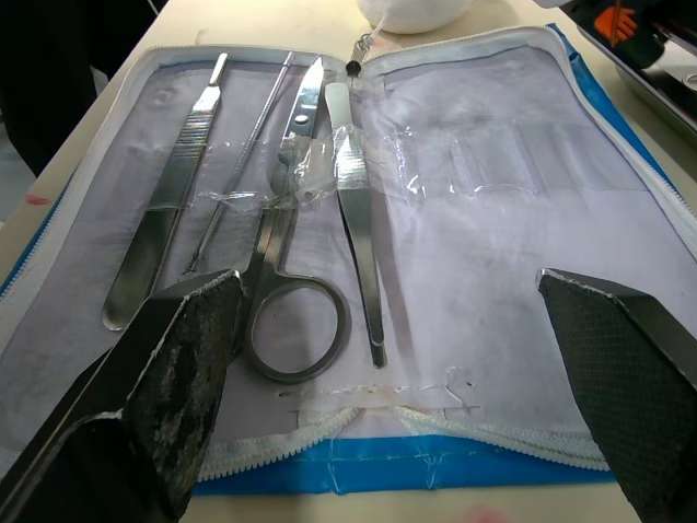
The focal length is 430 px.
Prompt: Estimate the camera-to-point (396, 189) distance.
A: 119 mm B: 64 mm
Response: A: 119 mm

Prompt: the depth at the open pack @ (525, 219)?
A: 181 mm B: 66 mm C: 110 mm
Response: C: 110 mm

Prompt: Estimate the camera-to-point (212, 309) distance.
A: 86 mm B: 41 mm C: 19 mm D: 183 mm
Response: A: 86 mm

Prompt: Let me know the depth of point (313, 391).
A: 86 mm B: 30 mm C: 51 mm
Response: A: 86 mm

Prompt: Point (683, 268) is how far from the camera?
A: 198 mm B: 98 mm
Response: B: 98 mm

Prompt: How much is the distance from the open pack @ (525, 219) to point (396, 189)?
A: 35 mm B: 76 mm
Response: A: 35 mm

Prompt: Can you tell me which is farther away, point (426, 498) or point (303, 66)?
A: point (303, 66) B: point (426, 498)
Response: A: point (303, 66)

